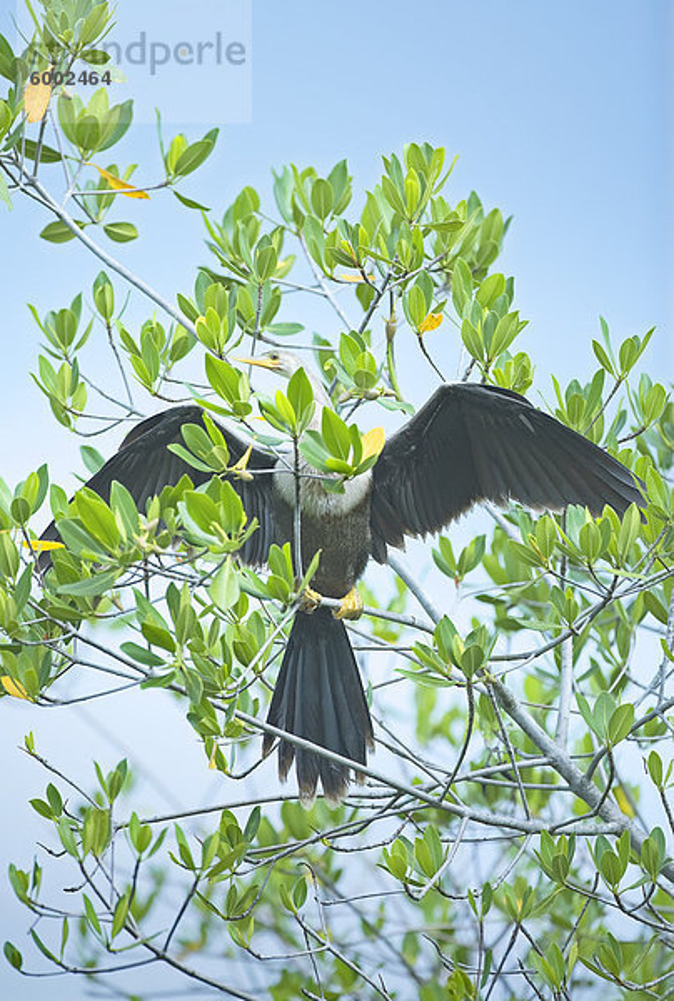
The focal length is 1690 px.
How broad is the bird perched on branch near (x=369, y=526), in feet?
2.8 feet

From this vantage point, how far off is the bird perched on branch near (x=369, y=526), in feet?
9.2 feet

